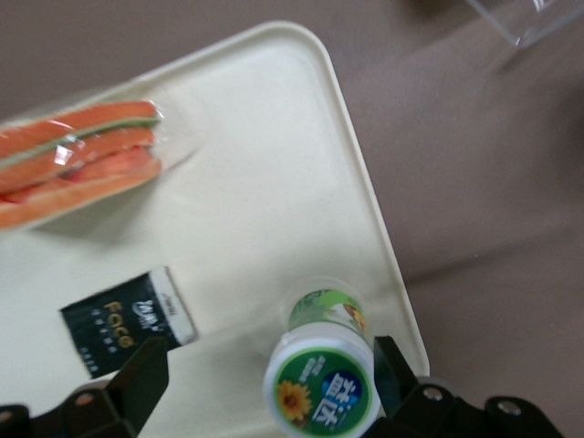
Point to the green gum.
Answer: [322, 384]
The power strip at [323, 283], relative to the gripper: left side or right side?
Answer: Not in view.
